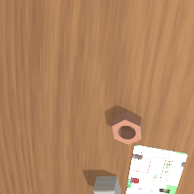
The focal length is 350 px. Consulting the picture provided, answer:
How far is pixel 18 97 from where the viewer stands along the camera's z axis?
0.34 meters

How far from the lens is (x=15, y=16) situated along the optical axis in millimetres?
287

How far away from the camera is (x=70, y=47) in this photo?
0.29 meters

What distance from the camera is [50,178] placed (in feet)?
1.29

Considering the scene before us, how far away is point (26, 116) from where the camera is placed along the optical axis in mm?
347

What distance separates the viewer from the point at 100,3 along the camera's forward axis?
0.26 meters
